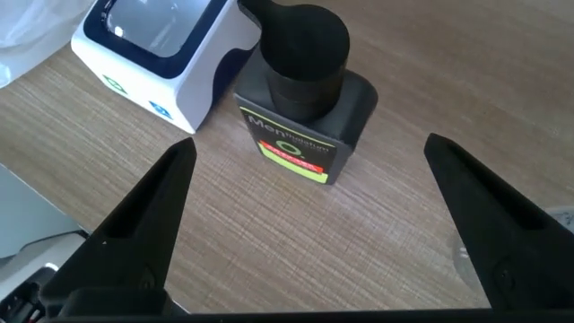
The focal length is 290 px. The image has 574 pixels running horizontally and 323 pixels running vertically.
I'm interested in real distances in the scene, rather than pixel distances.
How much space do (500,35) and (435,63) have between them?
0.07 meters

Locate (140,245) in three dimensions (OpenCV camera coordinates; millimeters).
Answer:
(-37, 22, 75)

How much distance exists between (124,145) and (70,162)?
0.05 metres

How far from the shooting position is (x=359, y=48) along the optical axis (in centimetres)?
26.1

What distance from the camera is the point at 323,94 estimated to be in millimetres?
110

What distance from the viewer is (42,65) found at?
0.26 metres

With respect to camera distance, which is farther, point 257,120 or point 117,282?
point 257,120

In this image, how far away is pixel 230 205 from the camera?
0.23m

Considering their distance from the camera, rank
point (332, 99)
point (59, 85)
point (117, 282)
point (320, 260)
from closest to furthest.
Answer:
point (117, 282) → point (332, 99) → point (320, 260) → point (59, 85)

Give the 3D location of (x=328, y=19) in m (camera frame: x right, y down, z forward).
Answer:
(0.015, -0.050, 0.104)

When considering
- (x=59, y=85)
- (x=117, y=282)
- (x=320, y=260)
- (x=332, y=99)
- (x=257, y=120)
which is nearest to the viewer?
(x=117, y=282)

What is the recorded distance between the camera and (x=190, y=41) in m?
0.19

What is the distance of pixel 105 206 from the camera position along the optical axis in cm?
23.0

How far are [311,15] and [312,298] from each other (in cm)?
18.1

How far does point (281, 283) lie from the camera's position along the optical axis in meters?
0.21

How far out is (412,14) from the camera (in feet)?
0.89

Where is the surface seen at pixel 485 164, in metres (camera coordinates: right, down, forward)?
(0.156, 0.003, 0.231)

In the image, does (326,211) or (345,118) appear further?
(326,211)

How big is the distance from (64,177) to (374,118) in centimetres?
25.8

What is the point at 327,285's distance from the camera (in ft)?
0.69

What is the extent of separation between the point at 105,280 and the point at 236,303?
0.16 m

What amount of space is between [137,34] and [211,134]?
0.284ft

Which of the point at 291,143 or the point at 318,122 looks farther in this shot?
the point at 291,143
